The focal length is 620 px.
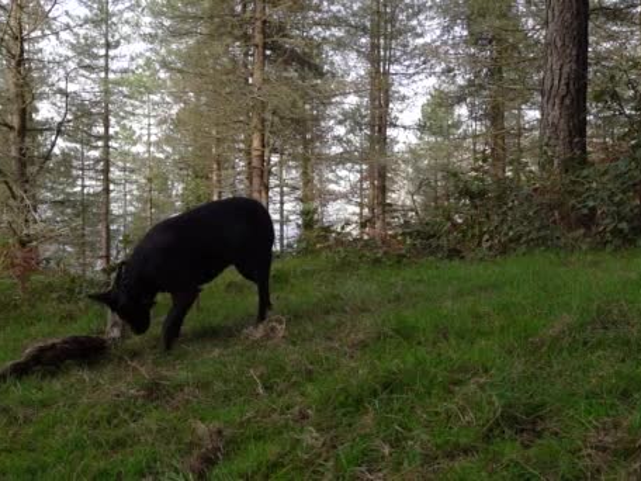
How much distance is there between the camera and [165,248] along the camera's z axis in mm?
5750

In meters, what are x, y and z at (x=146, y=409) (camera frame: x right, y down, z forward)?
(-1.13, 1.10, 4.02)

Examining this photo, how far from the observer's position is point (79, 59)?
19353 mm

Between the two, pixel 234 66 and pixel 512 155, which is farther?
pixel 234 66

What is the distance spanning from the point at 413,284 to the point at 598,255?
85.0 inches

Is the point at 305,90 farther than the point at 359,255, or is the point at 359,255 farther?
the point at 305,90

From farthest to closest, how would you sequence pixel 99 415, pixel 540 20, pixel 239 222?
1. pixel 540 20
2. pixel 239 222
3. pixel 99 415

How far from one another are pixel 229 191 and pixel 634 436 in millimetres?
17026

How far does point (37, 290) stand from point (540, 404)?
757cm

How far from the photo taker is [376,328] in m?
4.76

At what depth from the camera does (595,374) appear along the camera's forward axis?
133 inches

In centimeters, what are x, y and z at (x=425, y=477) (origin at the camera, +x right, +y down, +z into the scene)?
(46, 104, 273)

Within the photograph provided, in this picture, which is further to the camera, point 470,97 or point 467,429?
point 470,97

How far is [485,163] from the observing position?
32.0ft

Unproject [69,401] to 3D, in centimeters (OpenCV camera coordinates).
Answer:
(-178, 114, 439)

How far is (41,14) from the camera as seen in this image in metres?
11.2

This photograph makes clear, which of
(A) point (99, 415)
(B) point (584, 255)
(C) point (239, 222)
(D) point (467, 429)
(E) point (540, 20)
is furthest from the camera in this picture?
(E) point (540, 20)

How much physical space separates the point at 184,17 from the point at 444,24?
8.74 meters

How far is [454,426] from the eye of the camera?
10.2ft

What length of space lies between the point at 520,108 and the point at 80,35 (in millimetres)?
14026

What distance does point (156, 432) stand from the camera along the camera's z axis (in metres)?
3.63

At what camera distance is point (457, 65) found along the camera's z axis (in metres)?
17.1

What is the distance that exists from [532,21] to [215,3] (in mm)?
8625
